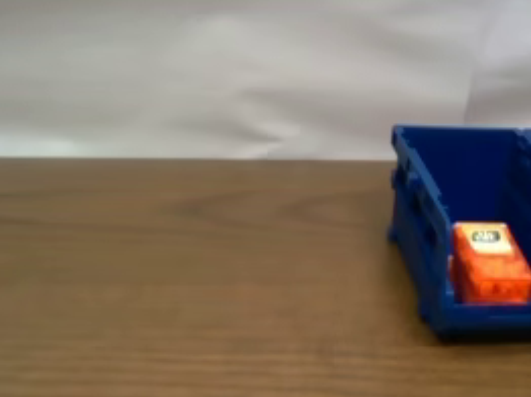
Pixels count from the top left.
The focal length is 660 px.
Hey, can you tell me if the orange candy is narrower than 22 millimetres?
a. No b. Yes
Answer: a
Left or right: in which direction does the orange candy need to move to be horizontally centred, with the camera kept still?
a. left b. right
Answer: a
